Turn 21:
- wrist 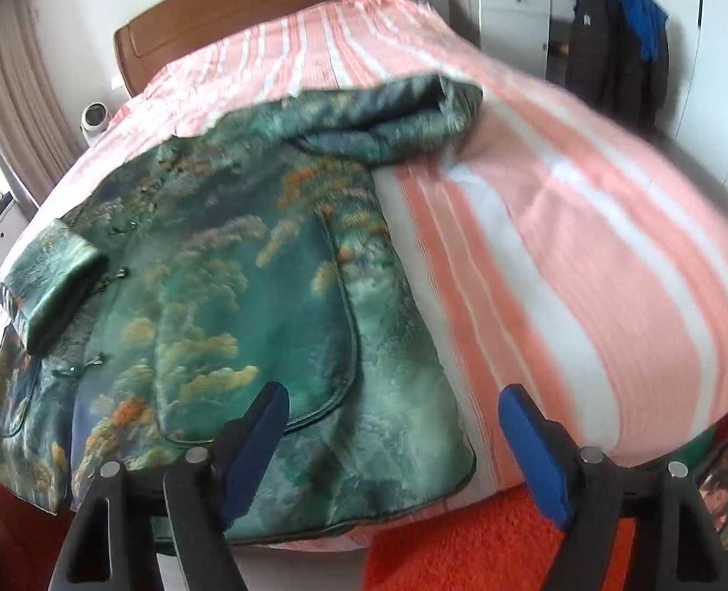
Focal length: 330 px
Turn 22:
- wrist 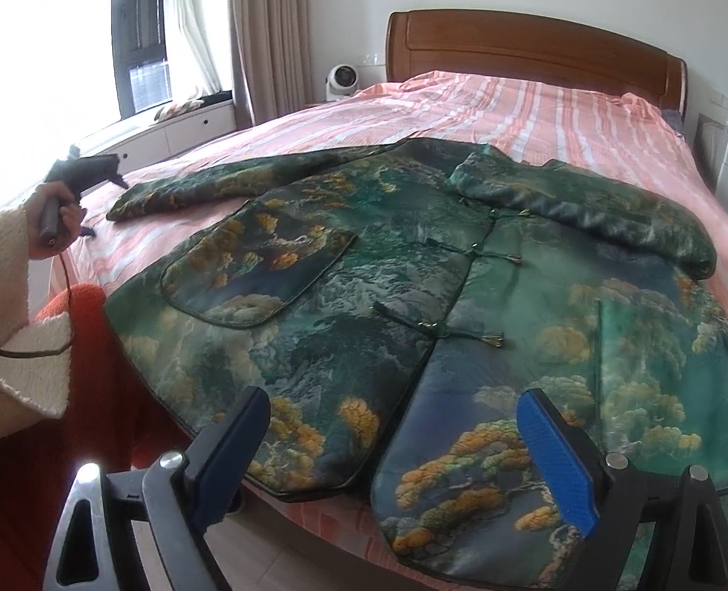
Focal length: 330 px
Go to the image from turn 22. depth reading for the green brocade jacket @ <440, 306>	8.5 in.
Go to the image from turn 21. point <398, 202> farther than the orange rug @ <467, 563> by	6.5 in.
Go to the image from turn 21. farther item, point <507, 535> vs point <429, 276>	Point <429, 276>.
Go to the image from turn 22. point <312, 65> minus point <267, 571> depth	65.6 in.
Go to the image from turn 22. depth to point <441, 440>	5.7 in.
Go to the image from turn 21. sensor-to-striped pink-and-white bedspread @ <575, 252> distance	9.0 in.
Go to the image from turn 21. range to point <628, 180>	10.6 in.
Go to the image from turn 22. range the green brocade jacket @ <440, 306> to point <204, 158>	27.4 in.
